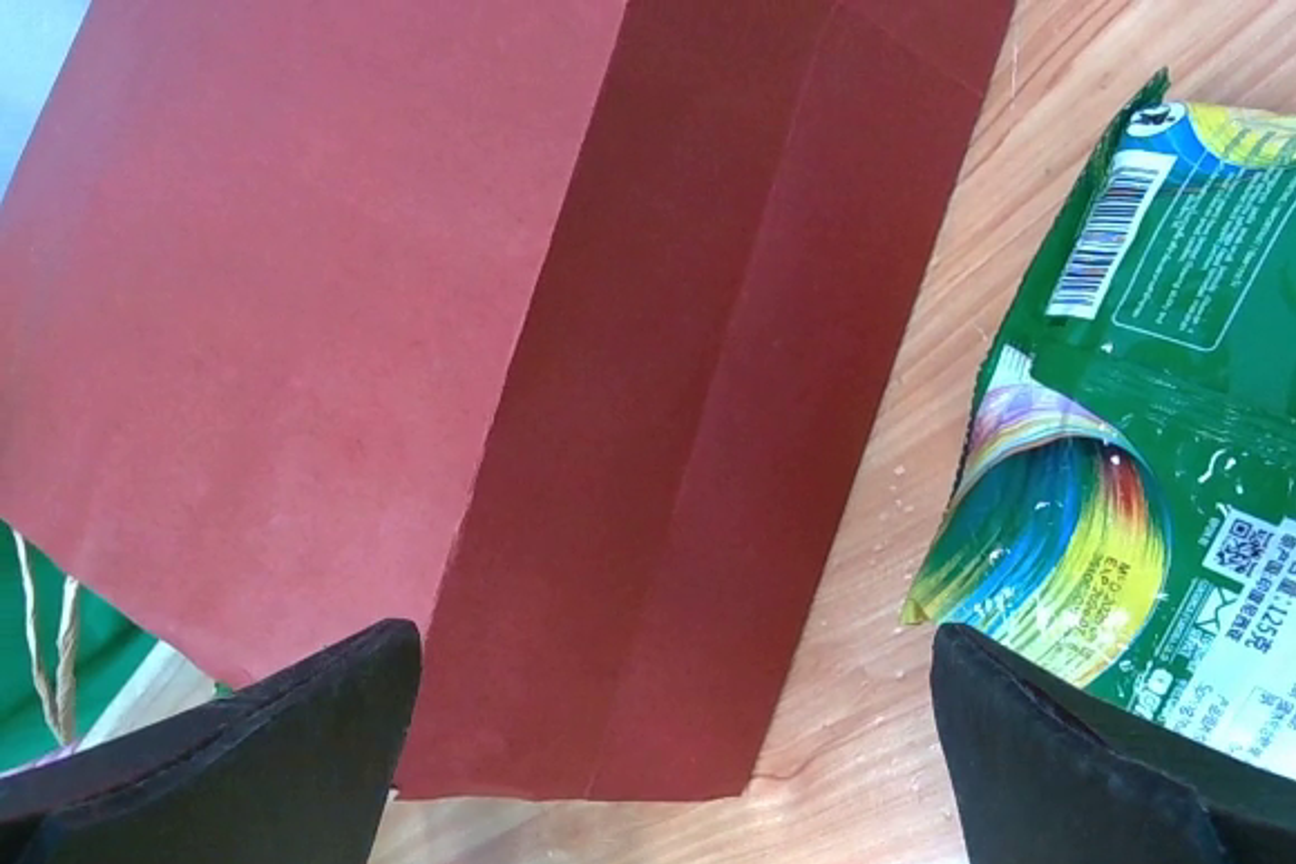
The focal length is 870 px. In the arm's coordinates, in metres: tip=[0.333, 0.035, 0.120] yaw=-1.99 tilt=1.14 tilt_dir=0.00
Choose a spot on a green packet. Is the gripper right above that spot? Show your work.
Green packet: at (1189, 514)
Spot straight below the gripper: (956, 638)
Error right in the image ≈ 0.065 m
Error up in the image ≈ 0.024 m
Image right, in the arm's axes = (cos(yaw), sin(yaw)) = (cos(-1.99), sin(-1.99)) = (-0.407, -0.913)
Image up, in the arm's axes = (-sin(yaw), cos(yaw)) = (0.913, -0.407)
Move = error right × image right + error up × image up = 0.065 × (-0.407, -0.913) + 0.024 × (0.913, -0.407) = (-0.005, -0.069) m
New position = tip + move = (0.333, 0.035) + (-0.005, -0.069) = (0.328, -0.034) m
Distance to move = √((-0.005)² + (-0.069)²) = 0.069 m
Lined up (within 0.02 m)? 0.069 ≥ 0.02, so no
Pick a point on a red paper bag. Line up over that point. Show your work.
Red paper bag: at (479, 322)
Spot straight below the gripper: (956, 638)
Error right in the image ≈ -0.047 m
Error up in the image ≈ 0.066 m
Image right, in the arm's axes = (cos(yaw), sin(yaw)) = (cos(-1.99), sin(-1.99)) = (-0.407, -0.913)
Image up, in the arm's axes = (-sin(yaw), cos(yaw)) = (0.913, -0.407)
Move = error right × image right + error up × image up = -0.047 × (-0.407, -0.913) + 0.066 × (0.913, -0.407) = (0.079, 0.016) m
New position = tip + move = (0.333, 0.035) + (0.079, 0.016) = (0.412, 0.051) m
Distance to move = √(0.079² + 0.016²) = 0.081 m
Lined up to begin with (within 0.02 m)? 0.081 ≥ 0.02, so no
